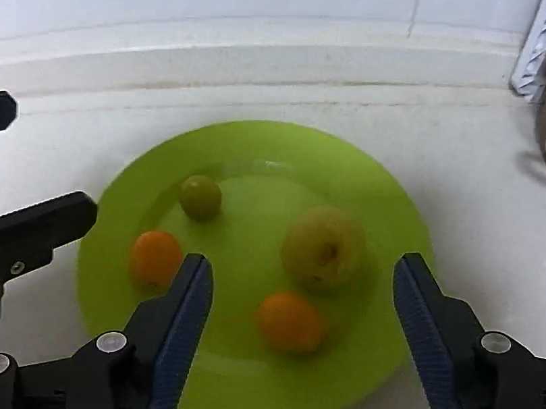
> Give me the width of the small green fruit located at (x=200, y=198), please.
Around 2.9 cm, I'd say.
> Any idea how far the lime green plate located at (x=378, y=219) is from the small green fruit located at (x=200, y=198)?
Close to 11.6 cm.
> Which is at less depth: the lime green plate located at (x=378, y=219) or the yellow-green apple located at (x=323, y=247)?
The yellow-green apple is closest.
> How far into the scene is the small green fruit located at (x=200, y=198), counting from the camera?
About 25.9 cm.
